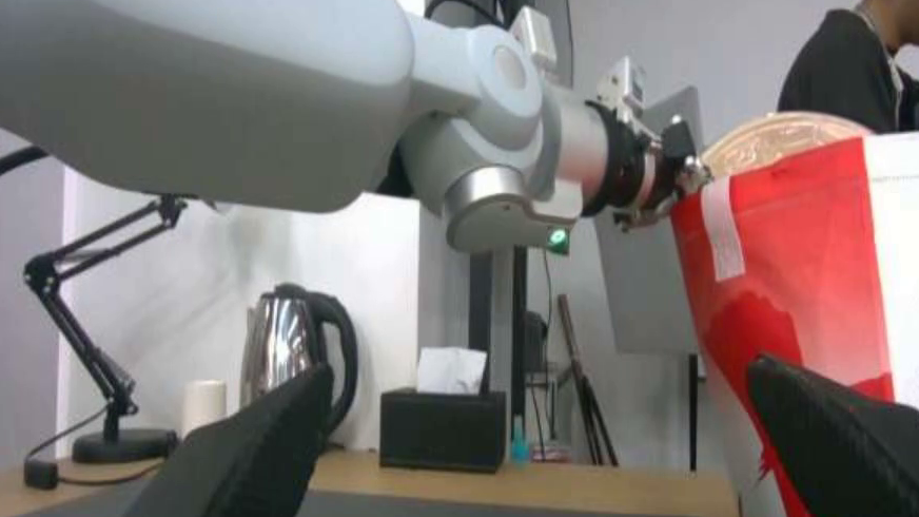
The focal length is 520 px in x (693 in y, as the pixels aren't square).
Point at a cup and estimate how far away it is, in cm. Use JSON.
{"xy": [201, 395], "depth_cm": 86.9}
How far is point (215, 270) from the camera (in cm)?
107.8
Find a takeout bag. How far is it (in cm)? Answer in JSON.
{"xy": [844, 260], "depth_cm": 34.6}
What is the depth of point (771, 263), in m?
0.378
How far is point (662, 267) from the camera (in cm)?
180.5
